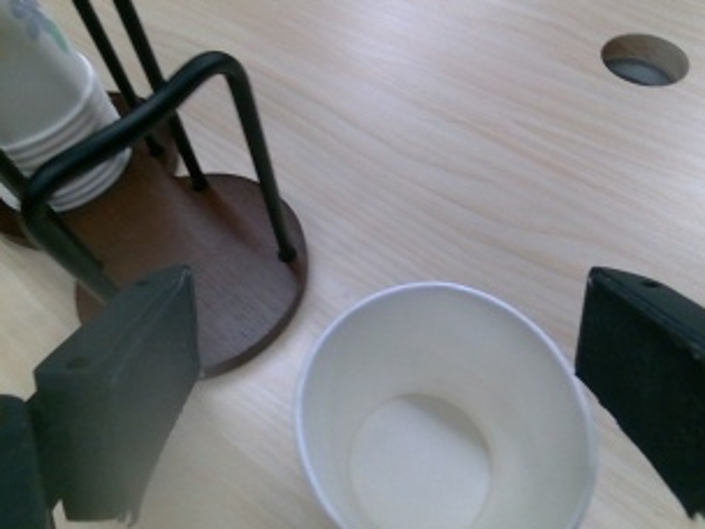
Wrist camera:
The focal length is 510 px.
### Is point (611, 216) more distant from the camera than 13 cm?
yes

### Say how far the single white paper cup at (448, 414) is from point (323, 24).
26.4 cm

